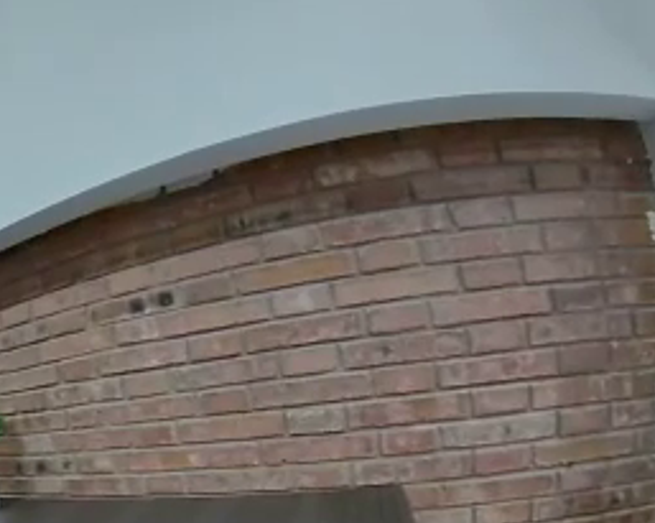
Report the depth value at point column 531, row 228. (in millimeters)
784 mm.

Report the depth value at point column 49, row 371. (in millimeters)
760 mm.

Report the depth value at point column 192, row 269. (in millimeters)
788 mm.

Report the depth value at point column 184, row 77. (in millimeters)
721 mm.

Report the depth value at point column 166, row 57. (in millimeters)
734 mm.

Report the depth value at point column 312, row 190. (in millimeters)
809 mm.

